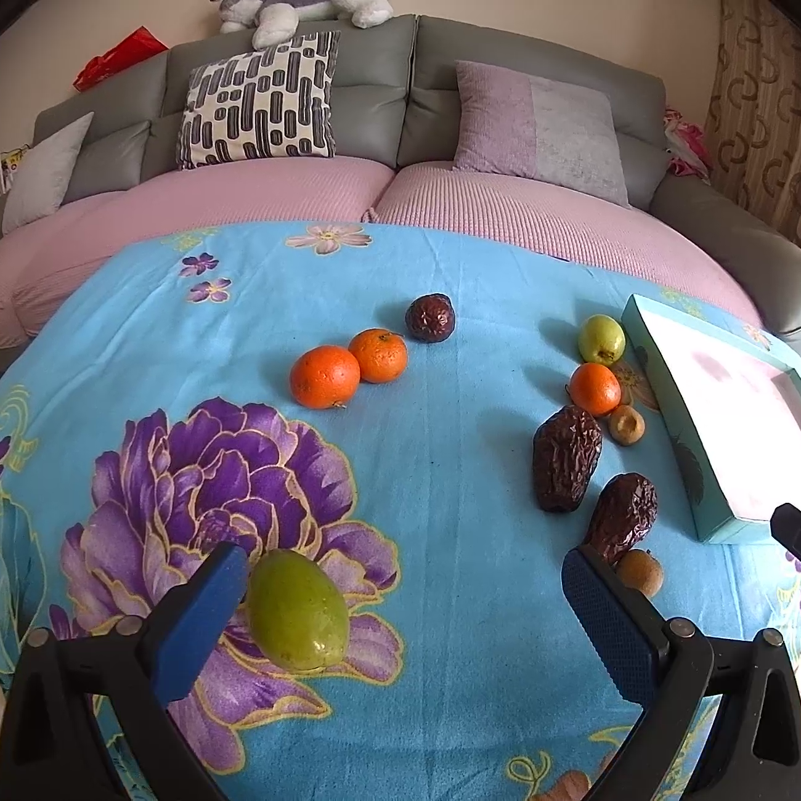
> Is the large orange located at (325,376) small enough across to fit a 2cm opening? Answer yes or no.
no
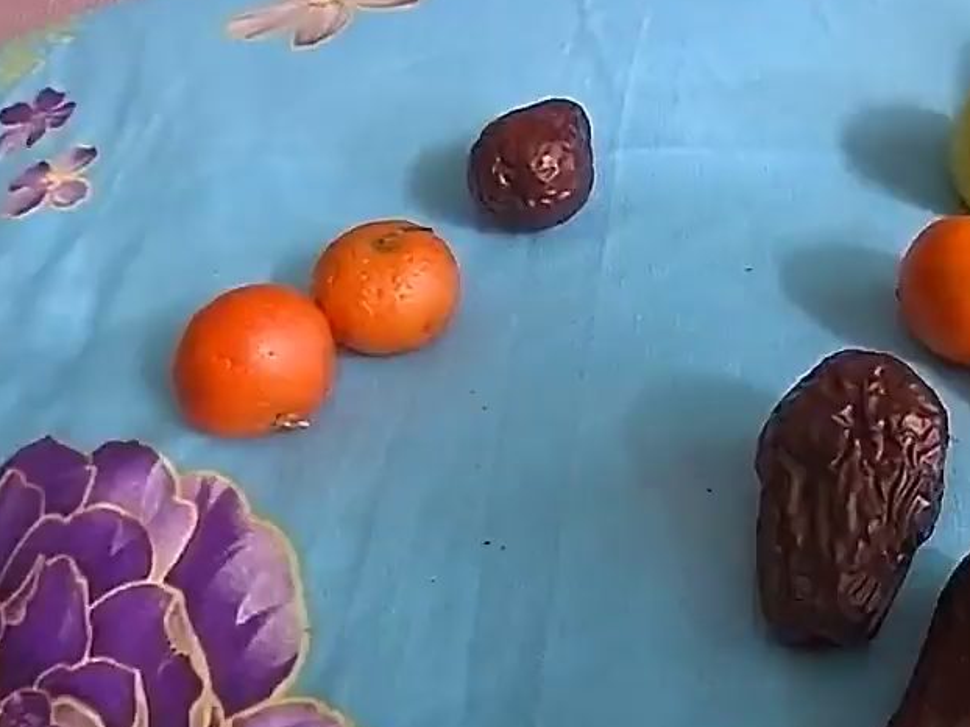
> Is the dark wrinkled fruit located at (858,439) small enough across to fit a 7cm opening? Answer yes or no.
yes
